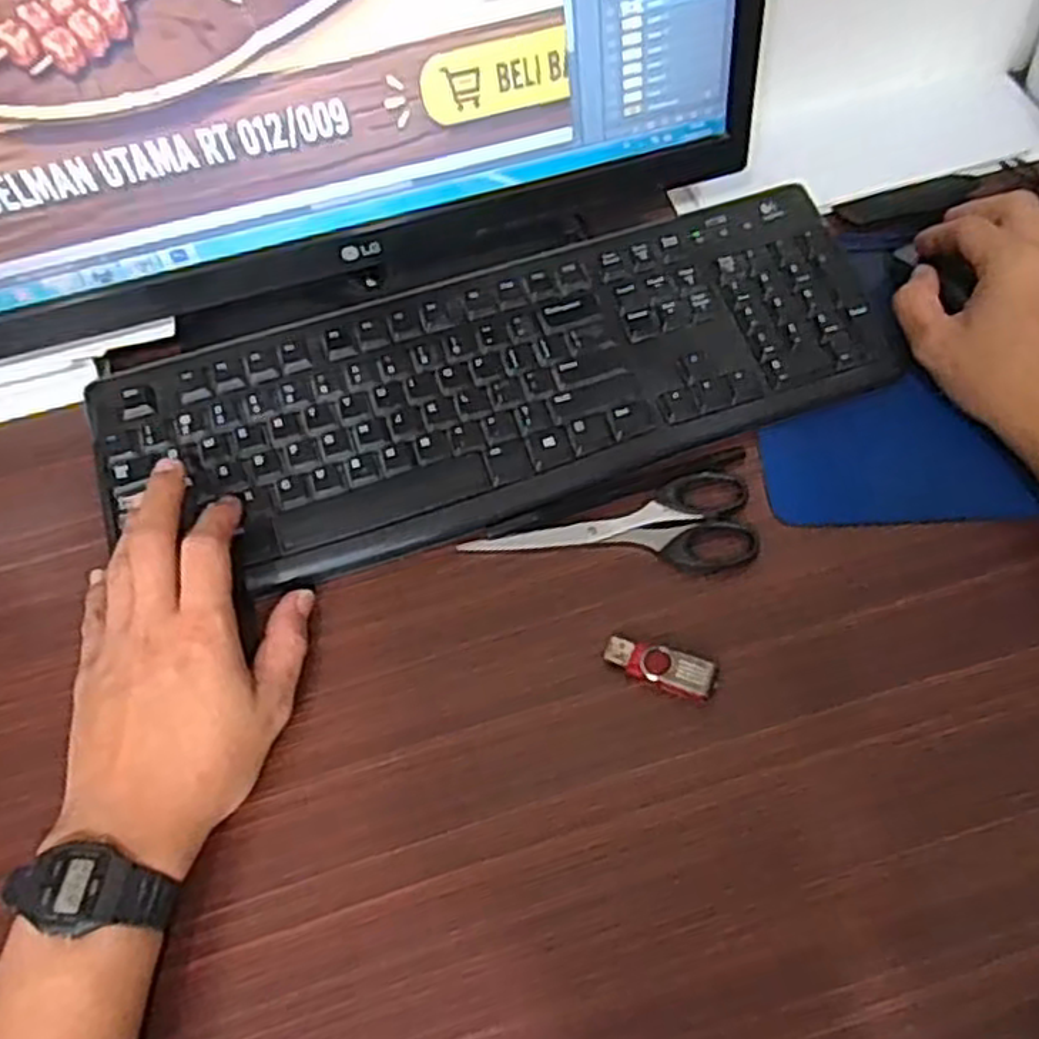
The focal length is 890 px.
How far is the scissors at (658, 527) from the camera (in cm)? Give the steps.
Edges: (458, 549), (749, 492)
Physical span parallel to the image plane: about 15.5 cm
Apparent span = sqrt((749 - 458)^2 + (549 - 492)^2) = 297 px
Distance from the camera = focal length * physical span / apparent span = 890 * 15.5 / 297 = 46.4 cm
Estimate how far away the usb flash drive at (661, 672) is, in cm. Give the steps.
Edges: (604, 648), (716, 686)
Physical span parallel to the image plane: about 5.7 cm
Apparent span = sqrt((716 - 604)^2 + (686 - 648)^2) = 118 px
Distance from the camera = focal length * physical span / apparent span = 890 * 5.7 / 118 = 43.0 cm
